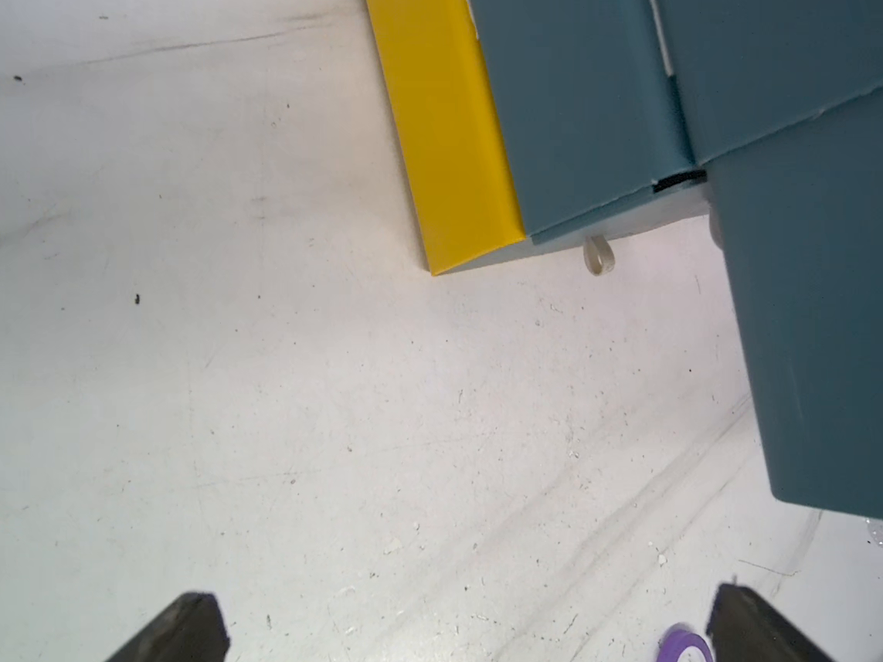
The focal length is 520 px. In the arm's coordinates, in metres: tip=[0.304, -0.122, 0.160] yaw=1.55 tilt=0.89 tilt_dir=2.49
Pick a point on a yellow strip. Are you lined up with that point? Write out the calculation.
Yellow strip: at (459, 172)
Going straight down, the gripper lands at: (238, 512)
Gap right in the image ≈ 0.071 m
Gap up in the image ≈ 0.136 m
Image right, in the arm's axes = (cos(yaw), sin(yaw)) = (cos(1.55), sin(1.55)) = (0.021, 1.000)
Image up, in the arm's axes = (-sin(yaw), cos(yaw)) = (-1.000, 0.021)
Move = gap right * image right + gap up * image up = 0.071 * (0.021, 1.000) + 0.136 * (-1.000, 0.021) = (-0.135, 0.074) m
Target = tip + move = (0.304, -0.122) + (-0.135, 0.074) = (0.169, -0.048) m
Distance to move = sqrt((-0.135)^2 + 0.074^2) = 0.154 m
Lined up (within 0.02 m)? 0.154 >= 0.02, so no
